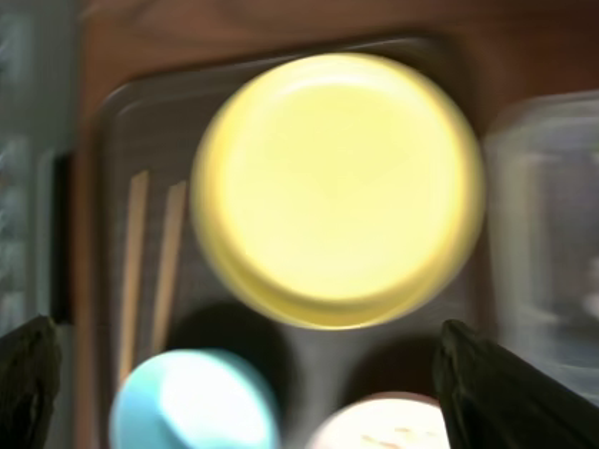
What forward distance along the approach axis separates the fingertips from the light blue bowl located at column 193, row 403? [mm] Roughly is fine. 184
Is the tool tip left of the light blue bowl? Write 1 for yes and 0 for no. 0
What vertical jog, in the gripper's frame, puts the fingertips in line with the light blue bowl? [mm] Roughly is fine. 227 down
